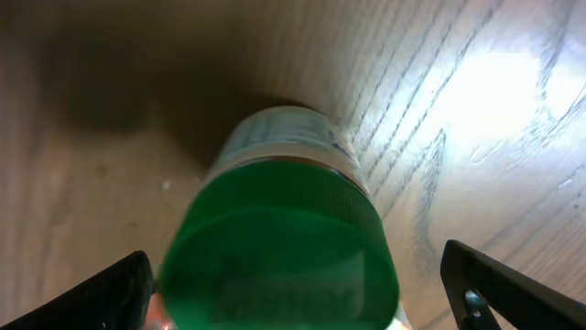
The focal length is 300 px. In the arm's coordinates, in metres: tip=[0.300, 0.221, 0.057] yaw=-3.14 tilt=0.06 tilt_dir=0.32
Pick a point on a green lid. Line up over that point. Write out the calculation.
Green lid: at (285, 247)
Spot straight below the gripper: (289, 272)
Gap right in the picture ≈ 0.000 m
Gap up in the picture ≈ 0.024 m
Picture right, in the arm's axes = (cos(yaw), sin(yaw)) = (cos(-3.14), sin(-3.14)) = (-1.000, -0.002)
Picture up, in the arm's axes = (-sin(yaw), cos(yaw)) = (0.002, -1.000)
Move = gap right × picture right + gap up × picture up = 0.000 × (-1.000, -0.002) + 0.024 × (0.002, -1.000) = (0.000, -0.024) m
Target = tip + move = (0.300, 0.221) + (0.000, -0.024) = (0.300, 0.197) m
Length of the move = √(0.000² + (-0.024)²) = 0.024 m
Already lined up (within 0.02 m)? 0.024 ≥ 0.02, so no
